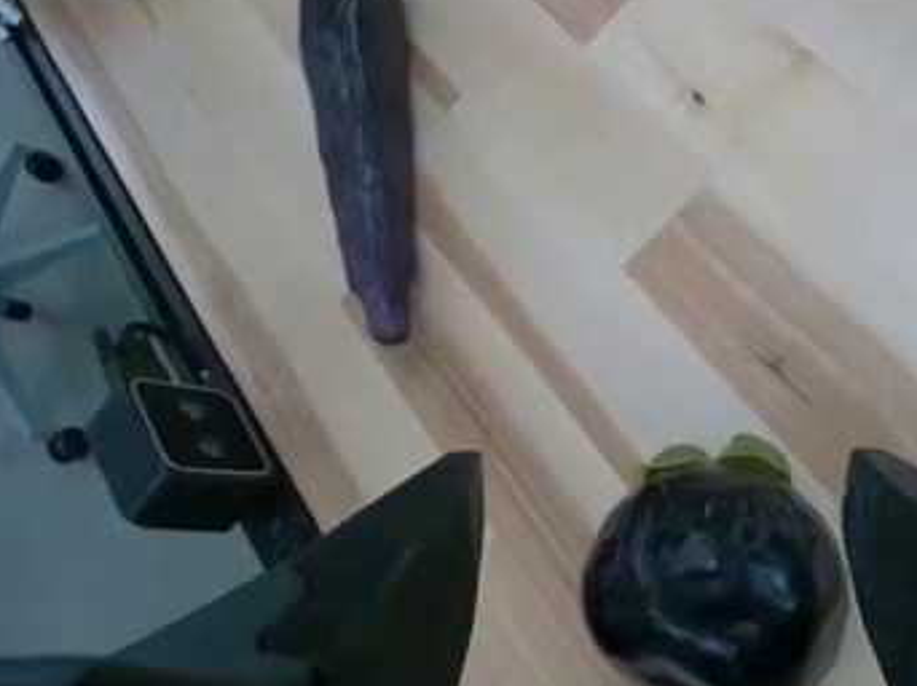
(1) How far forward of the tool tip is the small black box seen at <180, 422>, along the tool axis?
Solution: Still 17.1 cm.
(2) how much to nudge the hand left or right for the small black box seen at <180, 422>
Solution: Just about 15.0 cm to the left.
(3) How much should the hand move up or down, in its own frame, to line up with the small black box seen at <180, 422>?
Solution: Shift 7.6 cm down.
